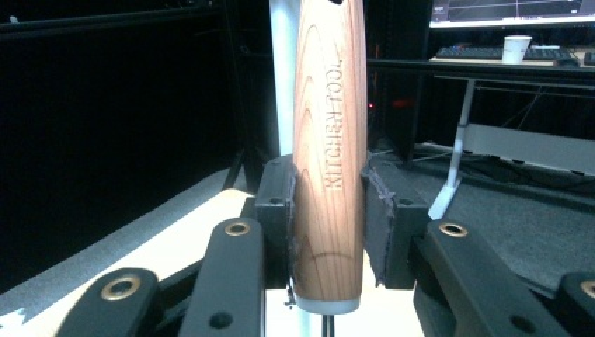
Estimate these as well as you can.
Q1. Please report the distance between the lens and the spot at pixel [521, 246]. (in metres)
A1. Seen from the camera, the spot at pixel [521, 246] lies at a depth of 1.296 m.

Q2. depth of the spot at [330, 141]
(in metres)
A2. The depth of the spot at [330, 141] is 0.093 m.

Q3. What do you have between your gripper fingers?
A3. A wooden handle marked "KITCHEN TOOL".

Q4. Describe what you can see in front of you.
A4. Two dark gripper fingers are closed around a wood-grained handle with "KITCHEN TOOL" on it, held vertically above a brightly lit pale surface. Behind it are a dark panel-like area on the left and grey flooring. At the upper right, a desk holds a keyboard, a white cup and part of a lit screen.

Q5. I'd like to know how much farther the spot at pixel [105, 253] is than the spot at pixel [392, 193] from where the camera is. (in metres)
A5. Measured from the camera, the spot at pixel [105, 253] sits behind the spot at pixel [392, 193] by 1.280 m.

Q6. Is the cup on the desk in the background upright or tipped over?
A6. The cup is standing upright.

